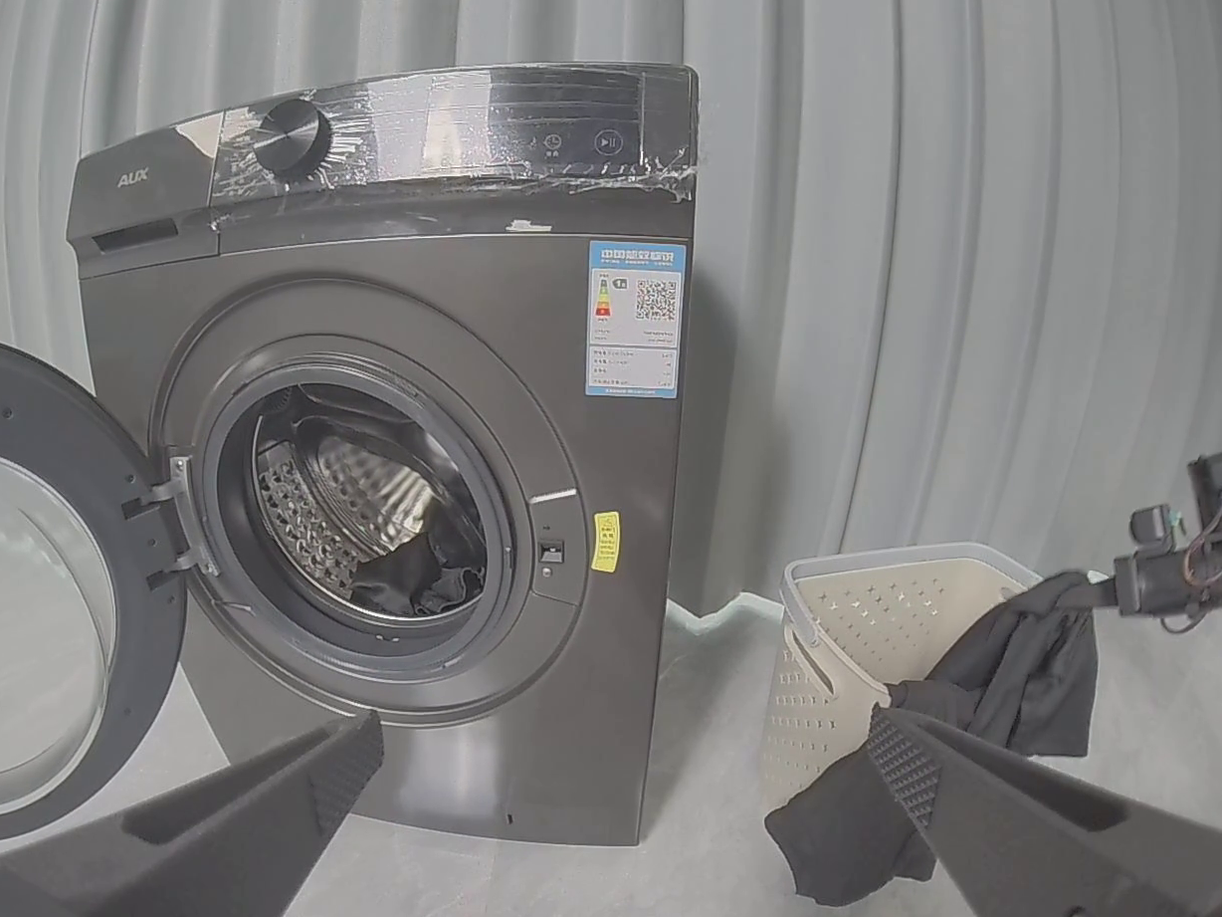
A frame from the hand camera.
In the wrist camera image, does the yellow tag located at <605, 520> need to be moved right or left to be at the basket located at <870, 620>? right
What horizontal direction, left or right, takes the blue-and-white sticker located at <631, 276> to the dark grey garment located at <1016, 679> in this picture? right
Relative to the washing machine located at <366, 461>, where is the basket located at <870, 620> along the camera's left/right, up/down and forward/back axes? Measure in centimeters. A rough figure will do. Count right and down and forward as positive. (75, 24, -3)
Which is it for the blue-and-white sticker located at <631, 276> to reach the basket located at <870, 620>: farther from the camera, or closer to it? farther
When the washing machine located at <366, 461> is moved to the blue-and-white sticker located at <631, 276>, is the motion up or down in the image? up
